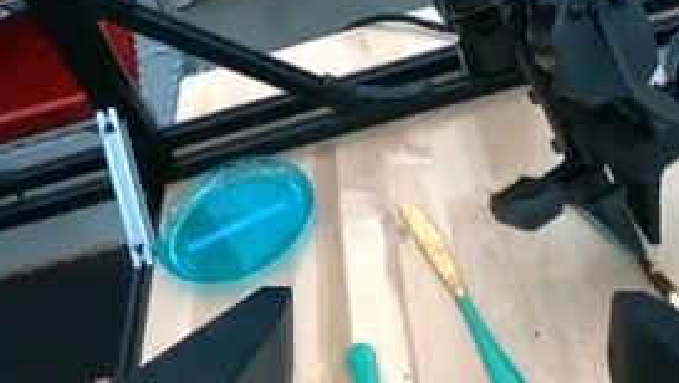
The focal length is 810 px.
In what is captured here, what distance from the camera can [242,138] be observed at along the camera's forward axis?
2.826ft

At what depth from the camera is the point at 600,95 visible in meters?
0.47

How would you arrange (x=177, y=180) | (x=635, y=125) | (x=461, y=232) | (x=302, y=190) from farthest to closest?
(x=177, y=180) → (x=302, y=190) → (x=461, y=232) → (x=635, y=125)

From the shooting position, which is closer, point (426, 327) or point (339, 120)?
point (426, 327)

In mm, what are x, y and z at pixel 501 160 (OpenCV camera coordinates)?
(149, -29, 736)

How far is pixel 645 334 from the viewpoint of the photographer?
0.09m

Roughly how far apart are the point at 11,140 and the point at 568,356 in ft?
5.61

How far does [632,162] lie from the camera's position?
1.716 feet

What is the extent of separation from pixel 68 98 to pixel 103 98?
120.5cm

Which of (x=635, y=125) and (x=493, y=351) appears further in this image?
(x=493, y=351)

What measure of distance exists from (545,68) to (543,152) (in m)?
0.25

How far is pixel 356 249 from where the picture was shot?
28.03 inches

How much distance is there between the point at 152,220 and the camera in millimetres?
831

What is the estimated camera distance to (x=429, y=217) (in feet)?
2.34

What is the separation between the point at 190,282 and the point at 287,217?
10.6 centimetres

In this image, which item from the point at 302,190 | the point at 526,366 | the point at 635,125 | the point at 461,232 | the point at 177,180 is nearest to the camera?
the point at 635,125

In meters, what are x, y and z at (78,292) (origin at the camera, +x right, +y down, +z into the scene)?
(-0.695, 0.268, 2.202)

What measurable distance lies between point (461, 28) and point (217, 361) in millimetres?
719

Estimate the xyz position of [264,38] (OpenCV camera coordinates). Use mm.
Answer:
(-263, -546, 2894)

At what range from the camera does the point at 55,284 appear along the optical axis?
7.400ft

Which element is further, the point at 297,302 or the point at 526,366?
the point at 297,302

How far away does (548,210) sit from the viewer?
0.54 meters
